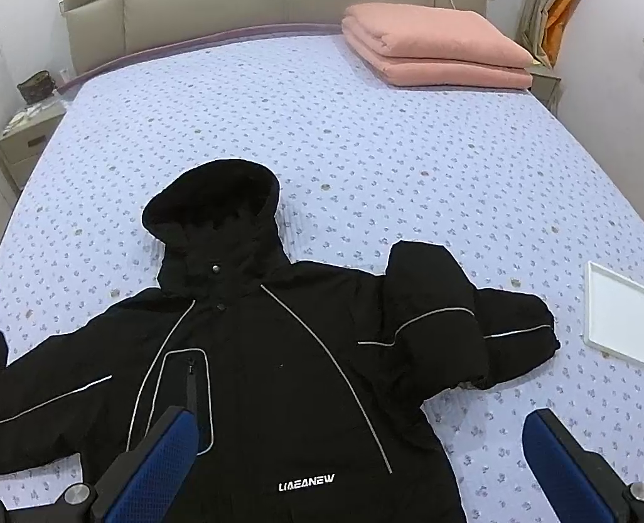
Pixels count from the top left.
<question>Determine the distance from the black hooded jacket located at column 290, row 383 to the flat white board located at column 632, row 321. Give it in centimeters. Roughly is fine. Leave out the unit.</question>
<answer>71</answer>
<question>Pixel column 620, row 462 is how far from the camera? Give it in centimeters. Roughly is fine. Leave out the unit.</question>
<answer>44</answer>
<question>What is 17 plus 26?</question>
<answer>17 plus 26 is 43.</answer>
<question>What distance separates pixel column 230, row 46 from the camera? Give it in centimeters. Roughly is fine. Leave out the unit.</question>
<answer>140</answer>
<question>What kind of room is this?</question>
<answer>It looks like a bedroom, with a large bed filling most of the view.</answer>
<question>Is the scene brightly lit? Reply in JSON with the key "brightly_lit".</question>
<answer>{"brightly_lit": true}</answer>
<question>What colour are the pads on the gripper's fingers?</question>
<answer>The pads on the gripper's fingers are dark blue.</answer>
